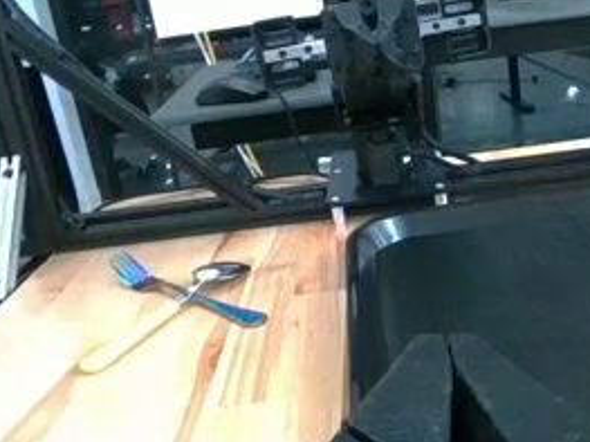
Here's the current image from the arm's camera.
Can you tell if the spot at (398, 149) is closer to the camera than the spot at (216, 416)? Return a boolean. false
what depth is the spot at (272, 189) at 81.0 cm
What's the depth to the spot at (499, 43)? 107.2 cm
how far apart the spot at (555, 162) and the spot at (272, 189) 31.2 cm
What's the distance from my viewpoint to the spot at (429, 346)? 9.7 cm
